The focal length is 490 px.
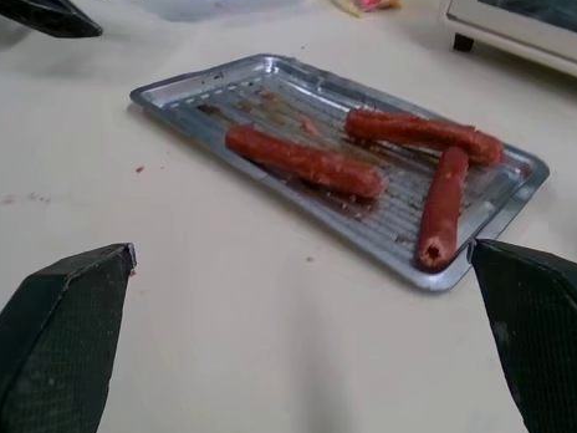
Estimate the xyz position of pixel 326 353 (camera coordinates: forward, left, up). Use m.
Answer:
(0.190, -0.015, -0.054)

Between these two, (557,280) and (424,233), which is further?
(424,233)

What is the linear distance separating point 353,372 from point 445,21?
39.5 centimetres

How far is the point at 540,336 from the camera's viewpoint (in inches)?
3.04

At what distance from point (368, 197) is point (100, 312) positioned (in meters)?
0.196

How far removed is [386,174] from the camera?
0.296m

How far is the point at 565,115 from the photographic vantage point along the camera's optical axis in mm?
419

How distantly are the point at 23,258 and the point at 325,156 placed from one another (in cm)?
15.3

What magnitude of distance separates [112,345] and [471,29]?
0.464m

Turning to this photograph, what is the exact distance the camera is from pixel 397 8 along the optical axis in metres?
0.612

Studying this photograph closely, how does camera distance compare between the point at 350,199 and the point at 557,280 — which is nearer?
the point at 557,280

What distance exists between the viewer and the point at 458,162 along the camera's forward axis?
283 millimetres

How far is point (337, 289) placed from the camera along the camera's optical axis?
22.0 cm

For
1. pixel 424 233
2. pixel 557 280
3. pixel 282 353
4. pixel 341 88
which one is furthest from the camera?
pixel 341 88

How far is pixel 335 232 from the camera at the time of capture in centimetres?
24.6

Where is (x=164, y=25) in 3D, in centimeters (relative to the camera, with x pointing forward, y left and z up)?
(48.0, 12.1, 18.6)

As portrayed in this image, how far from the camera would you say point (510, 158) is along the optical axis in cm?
31.5

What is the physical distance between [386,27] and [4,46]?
38.0 cm

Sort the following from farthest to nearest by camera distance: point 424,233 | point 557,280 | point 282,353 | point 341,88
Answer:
point 341,88 > point 424,233 > point 282,353 > point 557,280

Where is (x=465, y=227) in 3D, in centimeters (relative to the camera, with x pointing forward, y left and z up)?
(26.2, -9.4, -0.6)

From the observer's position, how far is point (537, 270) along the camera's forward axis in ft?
0.260

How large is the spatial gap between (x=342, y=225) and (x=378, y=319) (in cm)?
5.8

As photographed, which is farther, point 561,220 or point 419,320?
point 561,220
